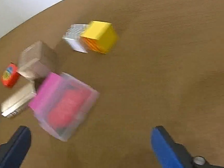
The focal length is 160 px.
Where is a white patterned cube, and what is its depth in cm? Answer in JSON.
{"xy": [75, 37], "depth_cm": 19.9}
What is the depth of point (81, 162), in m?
0.146
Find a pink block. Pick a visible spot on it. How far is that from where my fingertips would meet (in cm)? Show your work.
Where the fingertips would meet: pixel (91, 126), depth ≈ 12.9 cm
Pink block: pixel (47, 92), depth ≈ 19.2 cm
Ahead = object depth - fingertip depth = 19.2 - 12.9 = 6.3 cm
Right of the fingertips ≈ -5.4 cm
Down from the fingertips ≈ -2.3 cm
Straight-line distance = √(ahead² + right² + down²) = √(6.3² + (-5.4)² + (-2.3)²) = 8.6 cm
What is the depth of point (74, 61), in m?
0.222
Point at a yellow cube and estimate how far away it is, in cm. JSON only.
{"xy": [100, 37], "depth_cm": 18.0}
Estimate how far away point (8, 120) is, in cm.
24.0
